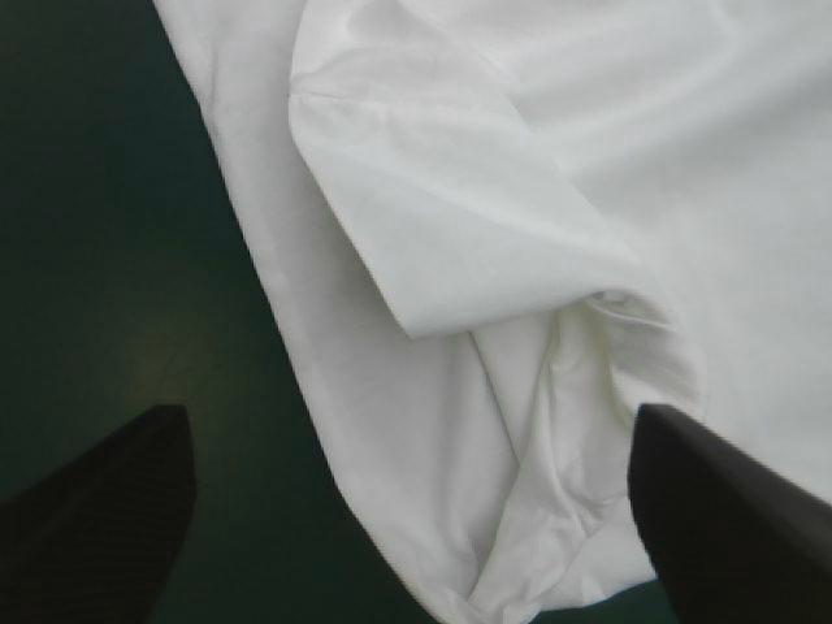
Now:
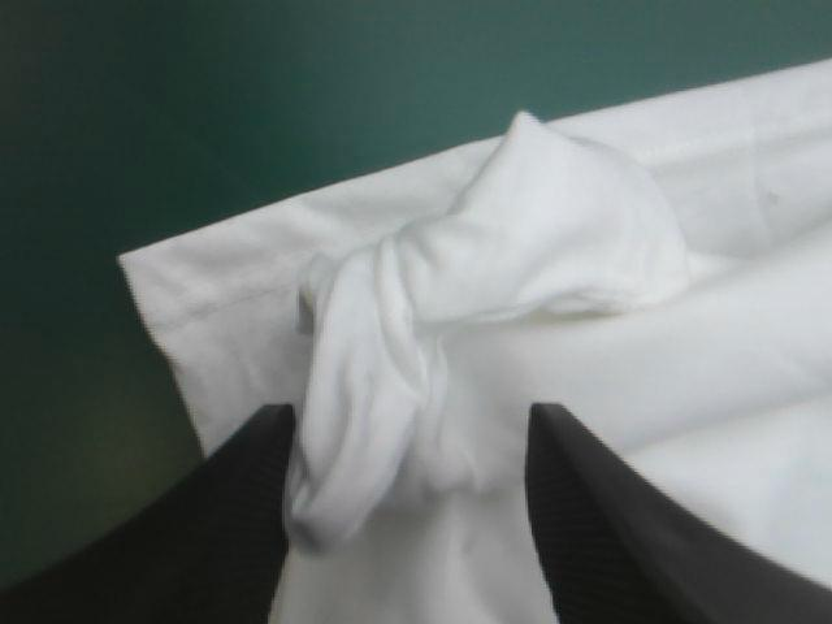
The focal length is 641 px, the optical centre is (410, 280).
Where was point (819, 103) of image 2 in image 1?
out of view
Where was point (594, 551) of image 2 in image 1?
on the gripper
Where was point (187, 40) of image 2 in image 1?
out of view
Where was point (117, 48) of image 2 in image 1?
out of view
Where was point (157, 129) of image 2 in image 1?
out of view
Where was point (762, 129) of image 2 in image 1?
out of view
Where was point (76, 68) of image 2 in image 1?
out of view
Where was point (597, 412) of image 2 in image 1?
out of view
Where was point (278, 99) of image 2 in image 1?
out of view
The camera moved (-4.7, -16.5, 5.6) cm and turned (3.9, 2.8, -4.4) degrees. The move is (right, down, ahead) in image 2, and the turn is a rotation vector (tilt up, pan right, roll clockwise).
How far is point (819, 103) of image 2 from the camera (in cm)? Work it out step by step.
Match in image 1: out of view, so can't triangulate
Depth: about 17.3 cm
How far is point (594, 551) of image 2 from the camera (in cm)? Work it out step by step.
Match in image 1: it moves with the camera, so can't triangulate
Depth: about 8.4 cm
